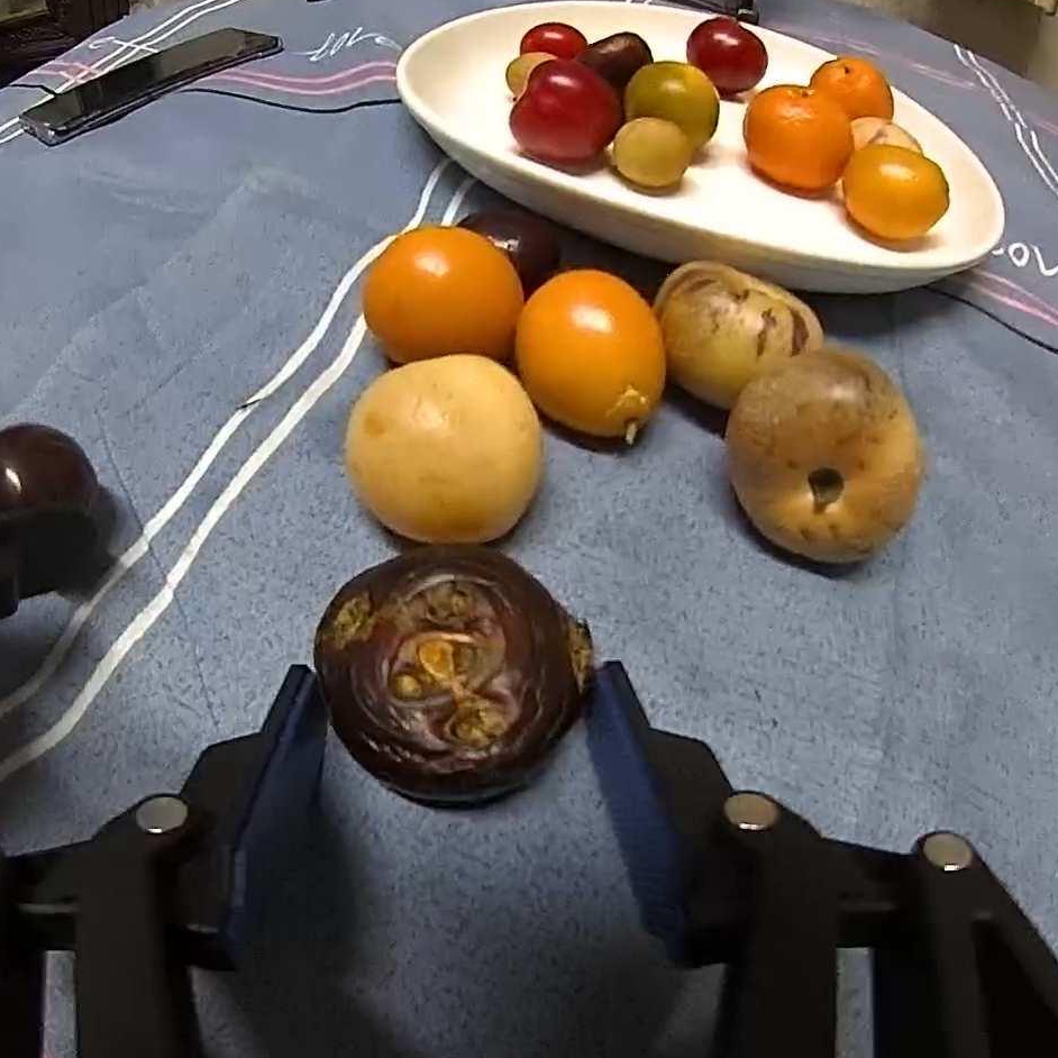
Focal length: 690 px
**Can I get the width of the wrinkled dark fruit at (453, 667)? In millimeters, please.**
45 millimeters

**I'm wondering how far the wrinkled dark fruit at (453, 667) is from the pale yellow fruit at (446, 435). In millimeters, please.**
42 millimeters

